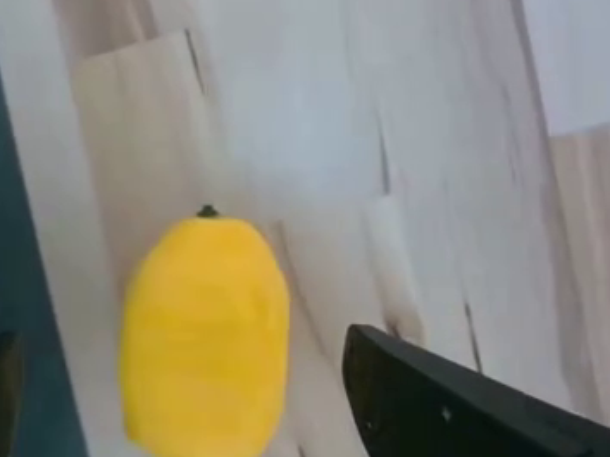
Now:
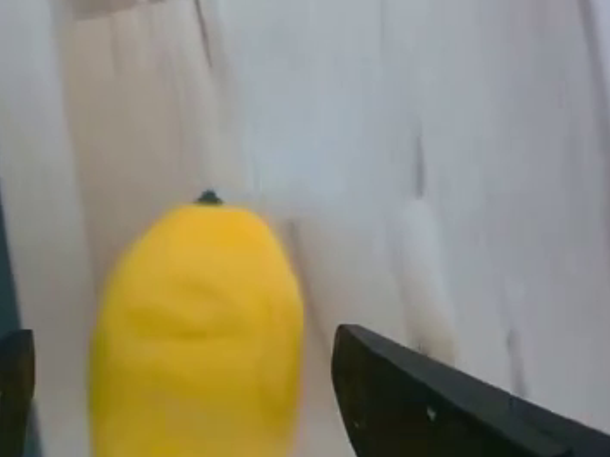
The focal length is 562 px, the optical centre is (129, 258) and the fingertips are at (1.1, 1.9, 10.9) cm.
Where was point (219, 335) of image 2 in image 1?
[224, 328]
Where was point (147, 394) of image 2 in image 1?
[166, 377]
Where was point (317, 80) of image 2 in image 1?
[295, 96]
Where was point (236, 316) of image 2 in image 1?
[236, 311]
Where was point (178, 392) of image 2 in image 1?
[192, 374]
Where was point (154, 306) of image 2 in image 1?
[168, 305]
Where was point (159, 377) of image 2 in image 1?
[176, 363]
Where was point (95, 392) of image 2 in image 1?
[124, 375]
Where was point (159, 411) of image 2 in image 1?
[177, 389]
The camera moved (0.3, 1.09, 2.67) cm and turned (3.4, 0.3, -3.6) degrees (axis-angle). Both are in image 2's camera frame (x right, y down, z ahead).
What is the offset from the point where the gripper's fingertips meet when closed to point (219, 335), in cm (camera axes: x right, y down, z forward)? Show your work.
In image 1: (224, 328)
Lens distortion: small
With the camera's turn undone = (224, 328) rotated by (-3.4, -0.3, 3.6) degrees = (216, 368)
Shift in y = 368 - 335 = 33 px
Pixels from centre = 368 - 258 = 110 px
Depth = (focal length * move down - pixels from centre * move ahead) / shift = (562 * 1.09 - 110 * 2.67) / 33 = (612.58 - 293.7) / 33 = 318.88 / 33 = 9.7 cm
Right of the camera = (x - centre x) * depth / focal length = (219 - 129) * 9.7 / 562 = 1.6 cm
Down from the camera = (y - centre y) * depth / focal length = (335 - 258) * 9.7 / 562 = 1.3 cm
Offset = (right, down, depth) - fingertips = (1.6, 1.3, 9.7) - (1.1, 1.9, 10.9) = (0.5, -0.6, -1.2) cm
If I closed now, would that point be between the fingertips? yes
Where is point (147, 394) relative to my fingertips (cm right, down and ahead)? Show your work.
In image 1: (166, 377)
Lens distortion: small
With the camera's turn undone = (166, 377) rotated by (-3.4, -0.3, 3.6) degrees = (155, 414)
Shift in y = 414 - 394 = 20 px
Pixels from centre = 414 - 258 = 156 px
Depth = (focal length * move down - pixels from centre * move ahead) / shift = (562 * 1.09 - 156 * 2.67) / 20 = (612.58 - 416.52) / 20 = 196.06 / 20 = 9.8 cm
Right of the camera = (x - centre x) * depth / focal length = (147 - 129) * 9.8 / 562 = 0.3 cm
Down from the camera = (y - centre y) * depth / focal length = (394 - 258) * 9.8 / 562 = 2.4 cm
Offset = (right, down, depth) - fingertips = (0.3, 2.4, 9.8) - (1.1, 1.9, 10.9) = (-0.8, 0.5, -1.1) cm
If I closed now, would that point be between the fingertips? yes
